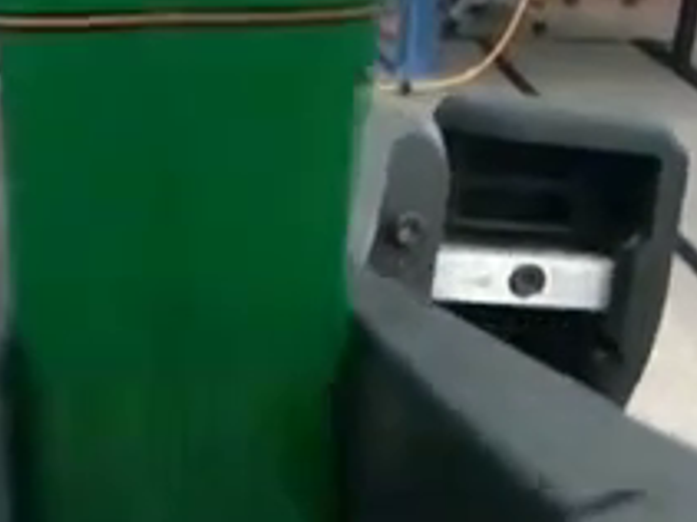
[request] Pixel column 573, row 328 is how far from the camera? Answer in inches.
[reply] Roughly 8.1 inches.
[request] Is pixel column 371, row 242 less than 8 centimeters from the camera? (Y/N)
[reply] N.
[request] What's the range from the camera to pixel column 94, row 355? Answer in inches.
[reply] Roughly 3.5 inches.
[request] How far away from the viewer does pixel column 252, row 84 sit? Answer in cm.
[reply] Roughly 8.5 centimeters.
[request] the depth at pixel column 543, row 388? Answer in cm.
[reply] Roughly 8.4 centimeters.
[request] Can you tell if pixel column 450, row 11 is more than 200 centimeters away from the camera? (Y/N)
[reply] Y.
